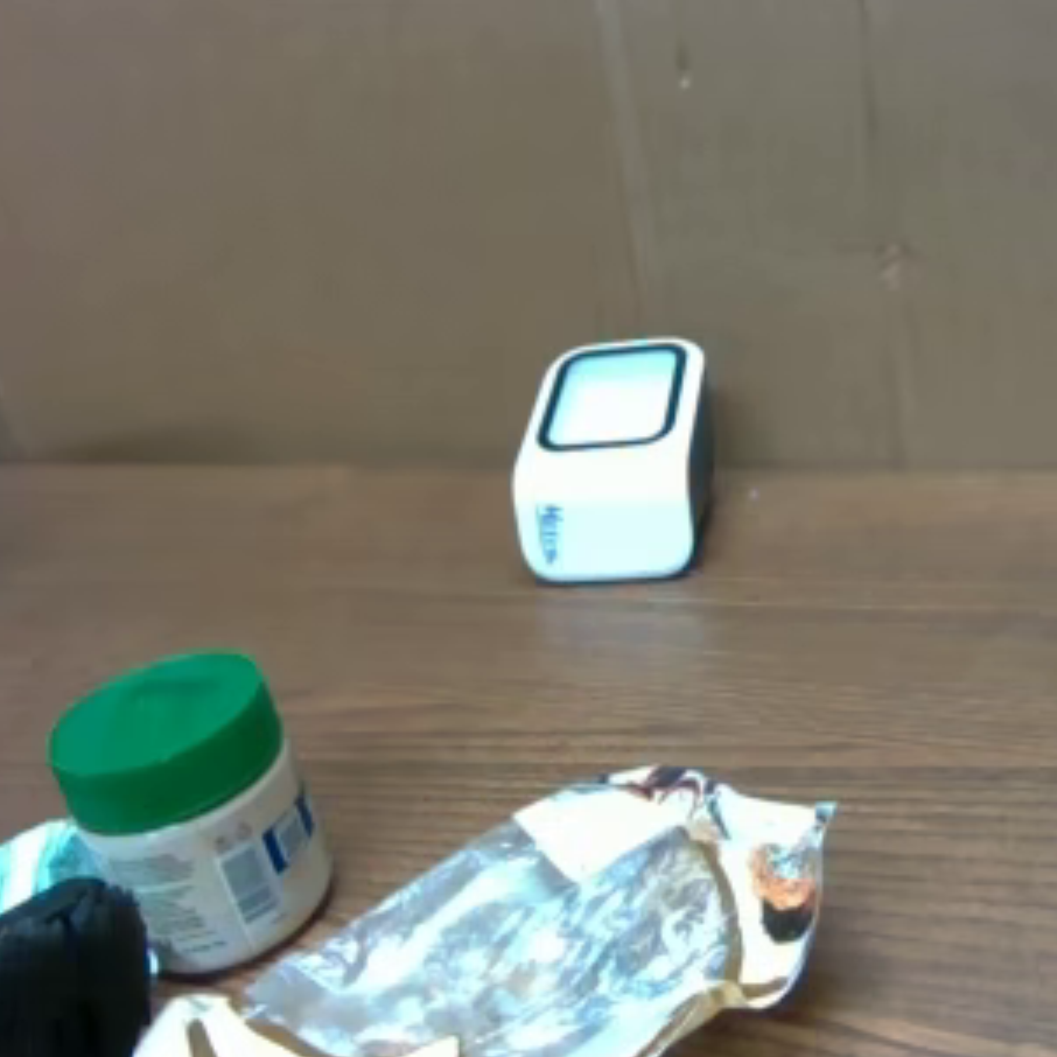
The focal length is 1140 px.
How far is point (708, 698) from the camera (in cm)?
46.3
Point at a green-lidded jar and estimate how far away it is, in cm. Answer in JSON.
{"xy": [169, 754], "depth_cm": 32.8}
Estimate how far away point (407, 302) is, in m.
0.734
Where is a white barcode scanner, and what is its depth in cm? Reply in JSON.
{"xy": [614, 460], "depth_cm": 55.1}
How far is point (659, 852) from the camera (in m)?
0.329
